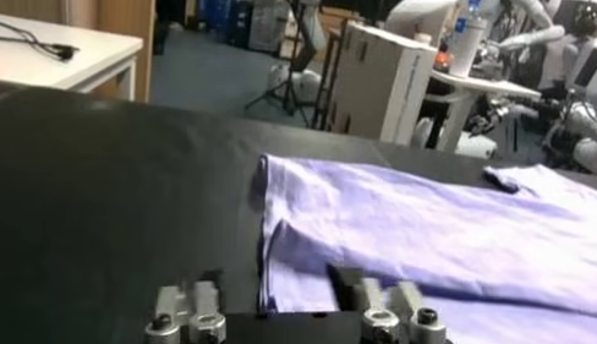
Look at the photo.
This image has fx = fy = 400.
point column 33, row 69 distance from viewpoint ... 637 mm
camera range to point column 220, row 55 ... 5387 mm
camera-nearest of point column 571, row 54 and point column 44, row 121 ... point column 44, row 121
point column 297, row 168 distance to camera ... 420 mm
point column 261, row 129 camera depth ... 567 mm
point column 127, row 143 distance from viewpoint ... 442 mm
